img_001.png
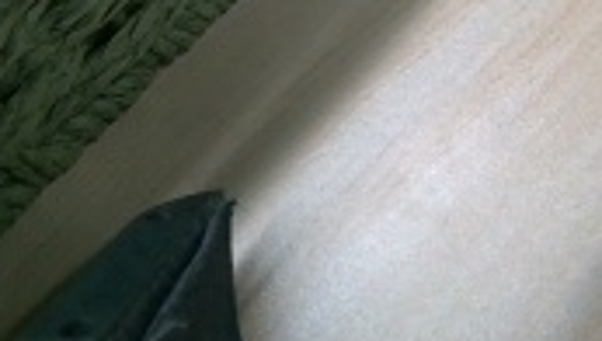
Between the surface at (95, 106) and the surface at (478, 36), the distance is 2.4 inches.
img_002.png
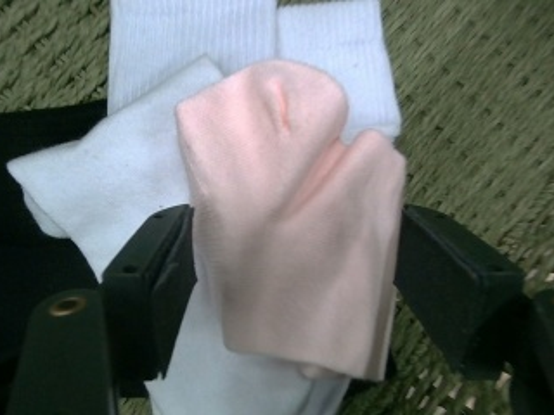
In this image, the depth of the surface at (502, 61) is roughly 7.4 inches.
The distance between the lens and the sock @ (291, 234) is 4.6 inches.
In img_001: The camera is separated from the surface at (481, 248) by 4.2 inches.
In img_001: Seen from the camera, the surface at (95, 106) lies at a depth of 4.6 inches.
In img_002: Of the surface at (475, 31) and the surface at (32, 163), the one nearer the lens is the surface at (32, 163).
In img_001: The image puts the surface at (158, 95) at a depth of 4.9 inches.
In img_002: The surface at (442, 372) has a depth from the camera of 6.1 inches.
